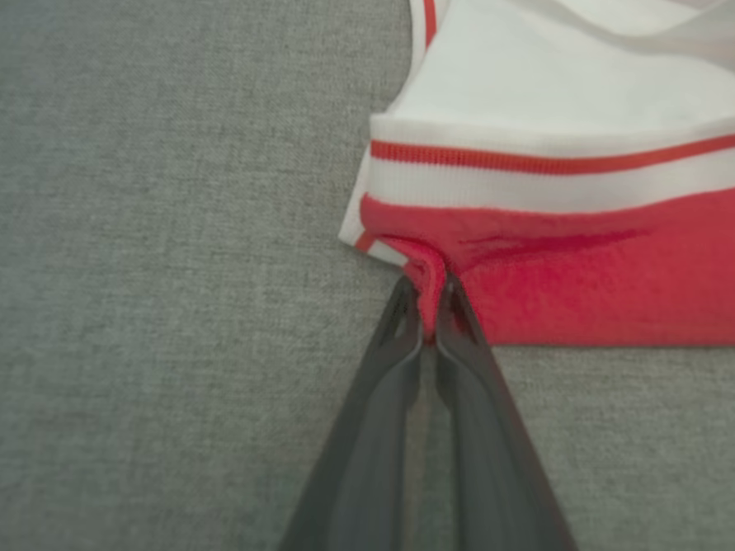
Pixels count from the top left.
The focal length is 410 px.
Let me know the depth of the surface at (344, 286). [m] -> 0.10 m
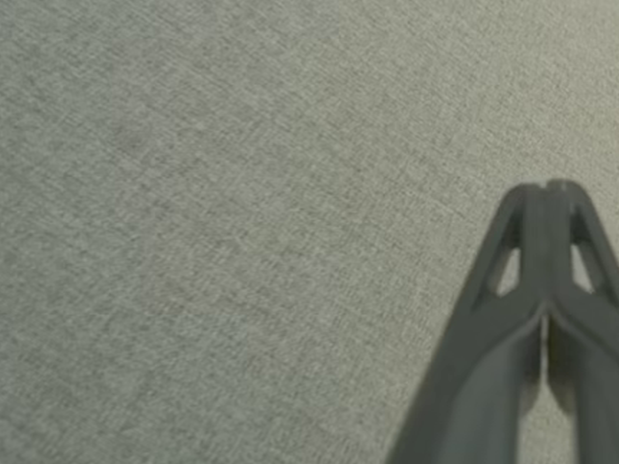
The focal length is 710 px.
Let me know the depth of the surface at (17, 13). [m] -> 0.20 m
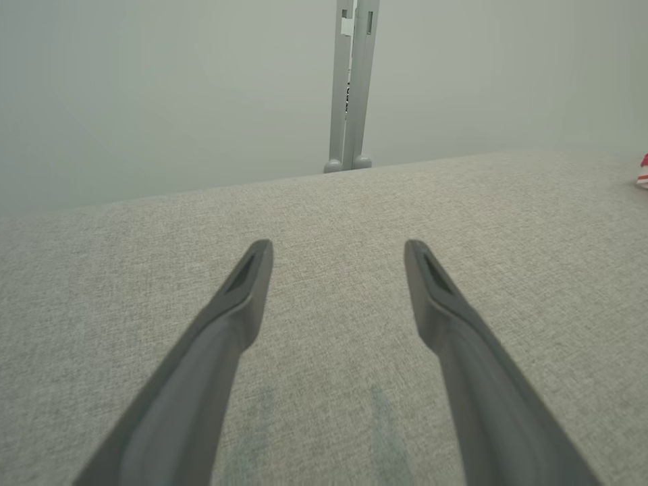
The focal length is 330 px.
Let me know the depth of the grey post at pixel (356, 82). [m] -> 0.60 m
